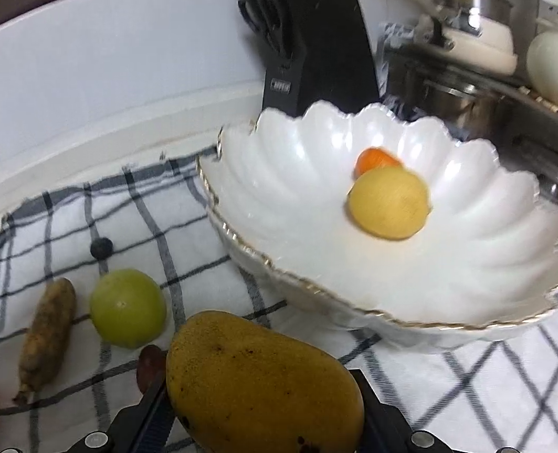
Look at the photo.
Q1. Camera distance of pixel (259, 165)?
A: 20.1 cm
B: 10.1 cm
C: 28.3 cm
D: 14.3 cm
A1. C: 28.3 cm

Q2. I want to know how far pixel (343, 80) is from the camera.
A: 18.3 cm
B: 8.5 cm
C: 39.5 cm
A2. C: 39.5 cm

Q3. Depth reading at pixel (180, 16)?
A: 11.7 cm
B: 35.6 cm
C: 24.6 cm
D: 17.0 cm
A3. B: 35.6 cm

Q4. What distance is there between pixel (416, 440) and pixel (180, 16)?
A: 47.8 cm
B: 158.1 cm
C: 71.2 cm
D: 106.1 cm
A4. A: 47.8 cm

Q5. How far does the camera sit from pixel (416, 440)?
A: 6.5 cm
B: 4.5 cm
C: 3.1 cm
D: 9.5 cm
A5. A: 6.5 cm

Q6. how much deeper in the frame is pixel (281, 187) than pixel (467, 397)
A: 8.0 cm
B: 14.2 cm
A6. B: 14.2 cm

Q7. What's the distance to pixel (293, 121) from the camera position?
A: 59.0 cm
B: 31.5 cm
C: 16.9 cm
D: 110.3 cm
A7. B: 31.5 cm

Q8. What's the distance between pixel (293, 121) and pixel (259, 165)?
A: 6.9 cm
B: 4.3 cm
A8. A: 6.9 cm

